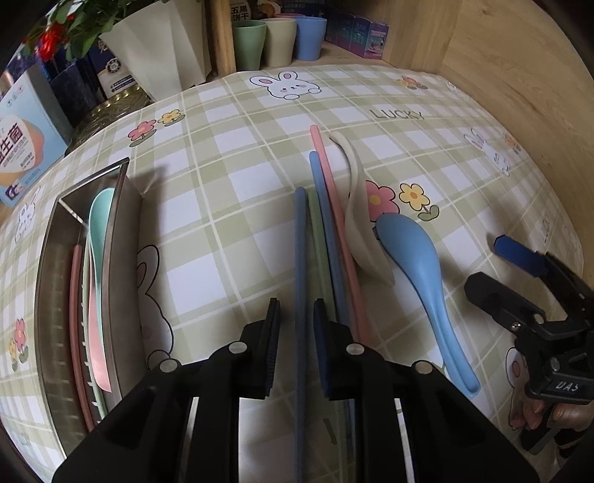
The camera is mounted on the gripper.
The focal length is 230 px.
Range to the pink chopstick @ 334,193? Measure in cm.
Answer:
About 16.8 cm.
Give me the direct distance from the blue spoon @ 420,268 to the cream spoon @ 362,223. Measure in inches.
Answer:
About 1.9 in.
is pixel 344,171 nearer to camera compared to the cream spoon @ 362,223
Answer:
No.
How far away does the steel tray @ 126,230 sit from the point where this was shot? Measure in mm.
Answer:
About 127 mm.
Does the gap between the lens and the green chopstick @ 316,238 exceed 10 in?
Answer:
No.
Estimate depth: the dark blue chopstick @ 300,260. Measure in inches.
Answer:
About 5.7 in.
